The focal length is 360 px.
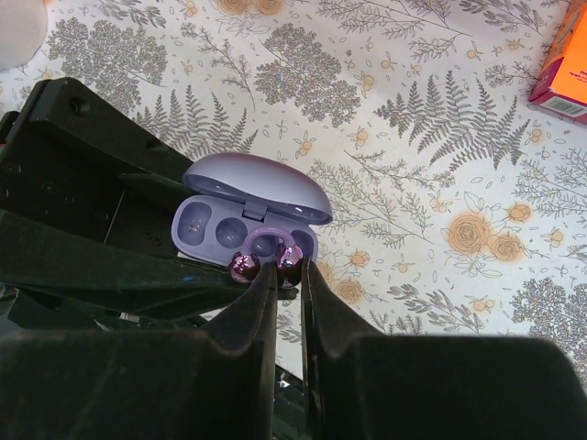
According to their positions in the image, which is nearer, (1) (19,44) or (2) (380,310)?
(2) (380,310)

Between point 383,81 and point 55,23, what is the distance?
39.7cm

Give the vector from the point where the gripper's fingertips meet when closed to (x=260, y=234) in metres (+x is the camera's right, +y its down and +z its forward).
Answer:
(-0.013, -0.015, 0.000)

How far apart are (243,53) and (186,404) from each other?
0.42m

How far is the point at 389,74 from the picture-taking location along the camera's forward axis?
385 mm

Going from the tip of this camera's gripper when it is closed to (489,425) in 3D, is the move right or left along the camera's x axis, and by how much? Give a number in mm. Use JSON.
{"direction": "right", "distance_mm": 17}

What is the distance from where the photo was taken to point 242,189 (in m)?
0.14

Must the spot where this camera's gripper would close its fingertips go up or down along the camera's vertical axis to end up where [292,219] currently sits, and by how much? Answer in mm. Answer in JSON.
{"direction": "up", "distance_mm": 21}

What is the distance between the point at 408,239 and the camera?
15.30 inches

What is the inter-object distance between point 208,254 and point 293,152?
269mm

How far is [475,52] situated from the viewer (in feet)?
1.23

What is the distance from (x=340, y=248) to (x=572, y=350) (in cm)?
26.3

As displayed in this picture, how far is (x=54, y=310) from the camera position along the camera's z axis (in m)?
0.44

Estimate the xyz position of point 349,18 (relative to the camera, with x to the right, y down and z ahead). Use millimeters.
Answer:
(61, -223, 388)

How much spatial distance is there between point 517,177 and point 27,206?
41.3 centimetres

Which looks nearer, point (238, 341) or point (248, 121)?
point (238, 341)

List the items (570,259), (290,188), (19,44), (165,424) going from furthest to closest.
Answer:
(19,44), (570,259), (290,188), (165,424)

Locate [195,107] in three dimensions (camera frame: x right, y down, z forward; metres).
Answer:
(-0.112, -0.133, 0.412)

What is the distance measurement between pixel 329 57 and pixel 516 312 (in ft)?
1.11

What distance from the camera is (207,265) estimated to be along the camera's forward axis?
155mm

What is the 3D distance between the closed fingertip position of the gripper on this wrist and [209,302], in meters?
0.06

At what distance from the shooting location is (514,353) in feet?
0.11

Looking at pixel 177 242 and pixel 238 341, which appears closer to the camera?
pixel 238 341

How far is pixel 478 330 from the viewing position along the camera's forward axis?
1.258ft

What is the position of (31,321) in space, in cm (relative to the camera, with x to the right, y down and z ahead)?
(-33.0, 12.2, 44.8)

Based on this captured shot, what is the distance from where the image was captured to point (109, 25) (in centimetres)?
42.2

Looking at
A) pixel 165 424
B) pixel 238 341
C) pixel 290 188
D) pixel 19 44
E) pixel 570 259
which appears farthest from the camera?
pixel 19 44
